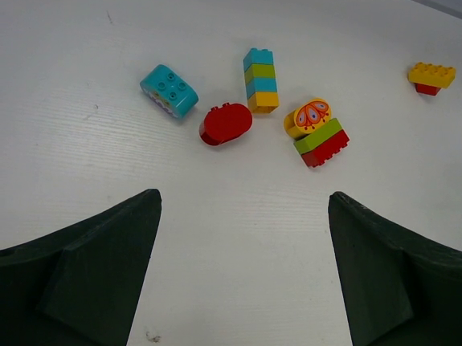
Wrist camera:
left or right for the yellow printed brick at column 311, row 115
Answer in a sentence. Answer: To line up with the yellow printed brick at column 311, row 115, the gripper must shift right.
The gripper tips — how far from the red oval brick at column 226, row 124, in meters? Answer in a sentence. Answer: The gap between the jaw tips and the red oval brick at column 226, row 124 is about 0.236 meters.
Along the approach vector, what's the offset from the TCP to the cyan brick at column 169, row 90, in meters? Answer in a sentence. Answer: Projected onto the approach axis, the distance from the fingertips to the cyan brick at column 169, row 90 comes to 0.203 meters.
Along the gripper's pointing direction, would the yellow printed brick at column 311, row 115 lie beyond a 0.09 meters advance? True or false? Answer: true
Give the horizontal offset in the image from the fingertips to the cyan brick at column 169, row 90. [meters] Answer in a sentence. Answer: The off-center distance of the cyan brick at column 169, row 90 from the gripper centerline is 0.090 meters left.
